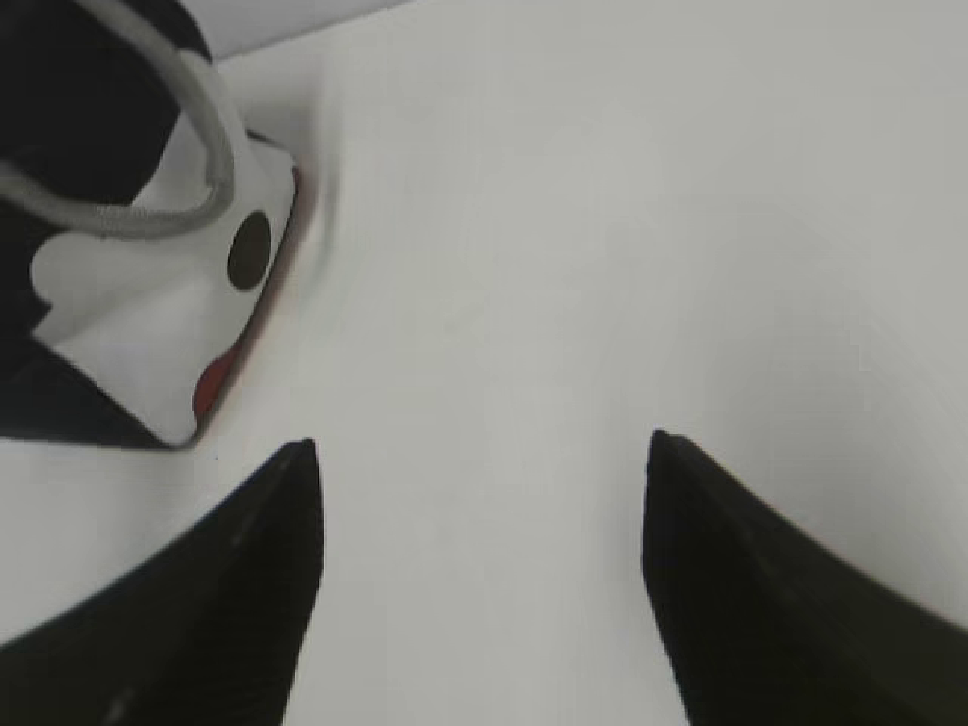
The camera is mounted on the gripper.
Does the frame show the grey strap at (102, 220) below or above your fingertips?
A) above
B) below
A) above
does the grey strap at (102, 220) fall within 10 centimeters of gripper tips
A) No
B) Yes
A) No
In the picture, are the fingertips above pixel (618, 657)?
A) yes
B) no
A) yes
